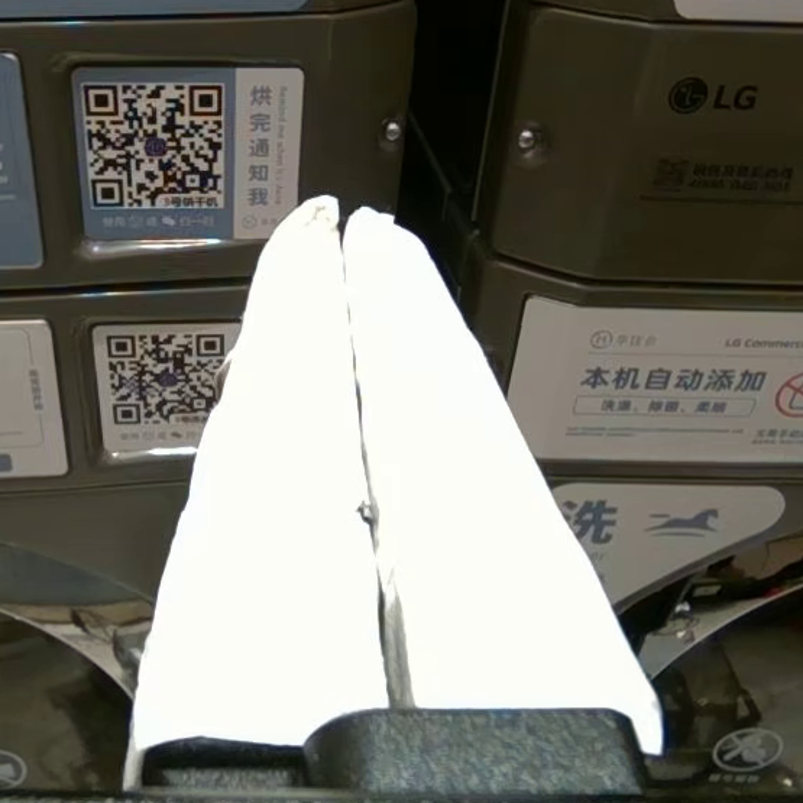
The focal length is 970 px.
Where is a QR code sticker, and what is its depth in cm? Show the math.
Pixel: (154, 119)
Edge pixels: (87, 146), (226, 146)
Apparent span = 226 − 87 = 139 px
Physical span ≈ 6.2 cm
Depth = focal length × physical span ÷ apparent span = 970 × 6.2 ÷ 139 = 43.3 cm
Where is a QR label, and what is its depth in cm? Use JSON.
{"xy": [159, 360], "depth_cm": 49.7}
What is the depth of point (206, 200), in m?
0.45
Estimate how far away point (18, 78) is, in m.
0.40
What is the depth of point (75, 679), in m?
0.66
